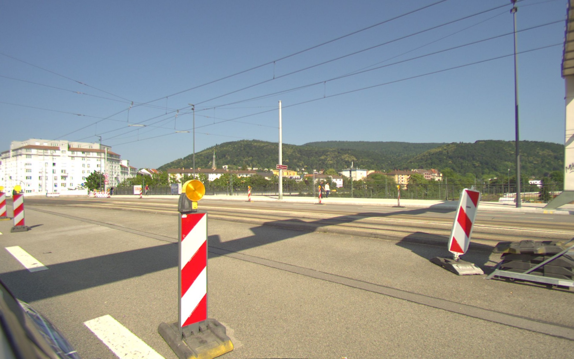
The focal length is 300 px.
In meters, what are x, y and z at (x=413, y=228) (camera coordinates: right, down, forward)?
(3.55, 1.30, 8.06)

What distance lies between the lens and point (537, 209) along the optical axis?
16.6m

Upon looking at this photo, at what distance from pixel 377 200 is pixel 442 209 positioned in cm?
711

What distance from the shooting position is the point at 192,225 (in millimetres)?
9985

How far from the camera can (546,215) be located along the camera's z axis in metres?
14.5

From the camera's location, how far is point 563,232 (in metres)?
7.08

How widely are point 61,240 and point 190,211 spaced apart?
245 inches

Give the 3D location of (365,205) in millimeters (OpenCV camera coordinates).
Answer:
(6479, 2005, 23259)

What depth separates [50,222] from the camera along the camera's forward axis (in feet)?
40.4

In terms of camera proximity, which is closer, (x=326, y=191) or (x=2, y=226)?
(x=2, y=226)

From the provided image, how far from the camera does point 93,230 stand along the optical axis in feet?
32.4

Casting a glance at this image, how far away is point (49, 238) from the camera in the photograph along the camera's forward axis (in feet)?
27.9

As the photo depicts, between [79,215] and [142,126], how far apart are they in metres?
7.31

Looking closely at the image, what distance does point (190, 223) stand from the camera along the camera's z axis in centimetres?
1047

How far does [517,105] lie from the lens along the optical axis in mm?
17738

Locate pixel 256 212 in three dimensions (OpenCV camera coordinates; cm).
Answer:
(-114, 145, 1320)

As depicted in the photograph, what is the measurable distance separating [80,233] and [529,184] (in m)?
26.1

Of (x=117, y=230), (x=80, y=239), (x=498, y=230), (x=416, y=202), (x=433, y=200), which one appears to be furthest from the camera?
(x=433, y=200)

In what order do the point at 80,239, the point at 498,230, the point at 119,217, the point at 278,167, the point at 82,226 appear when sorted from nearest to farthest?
the point at 498,230 < the point at 80,239 < the point at 82,226 < the point at 119,217 < the point at 278,167

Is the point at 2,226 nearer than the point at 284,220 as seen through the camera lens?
No

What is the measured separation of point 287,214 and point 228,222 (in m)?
2.67

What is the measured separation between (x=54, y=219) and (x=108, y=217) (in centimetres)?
232

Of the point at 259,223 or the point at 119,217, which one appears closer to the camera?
the point at 259,223
